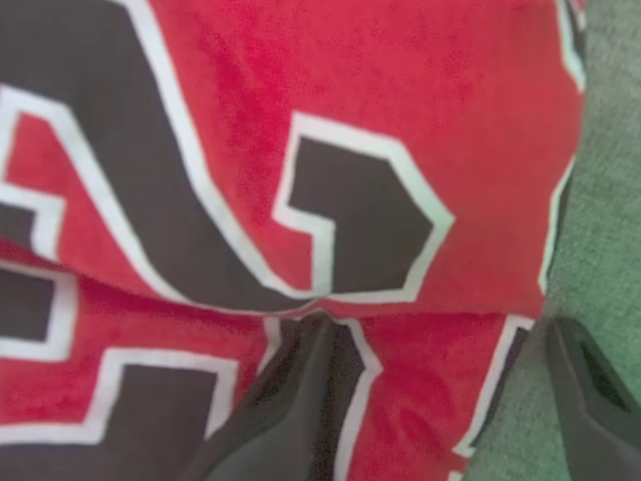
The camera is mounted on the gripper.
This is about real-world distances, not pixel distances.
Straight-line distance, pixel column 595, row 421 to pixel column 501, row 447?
Around 1.0 in
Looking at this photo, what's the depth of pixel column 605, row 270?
Around 3.2 in
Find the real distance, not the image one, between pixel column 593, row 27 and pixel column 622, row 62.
Around 0.3 in
